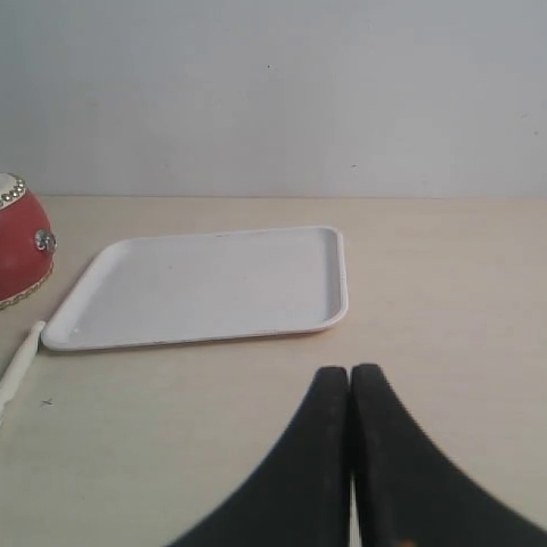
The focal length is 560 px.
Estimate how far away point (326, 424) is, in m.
0.091
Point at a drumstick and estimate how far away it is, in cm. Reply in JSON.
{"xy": [5, 392], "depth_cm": 43.6}
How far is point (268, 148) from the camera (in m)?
0.713
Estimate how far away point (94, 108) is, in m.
0.727
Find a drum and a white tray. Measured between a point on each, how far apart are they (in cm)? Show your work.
Drum: at (15, 238), depth ≈ 52.6 cm
White tray: at (170, 290), depth ≈ 55.0 cm
Difference across the image ≈ 14.4 cm
Depth difference = 55.0 - 52.6 = 2.4 cm
Total distance = √(difference across the image² + depth difference²) = √(14.4² + 2.4²) = 14.6 cm
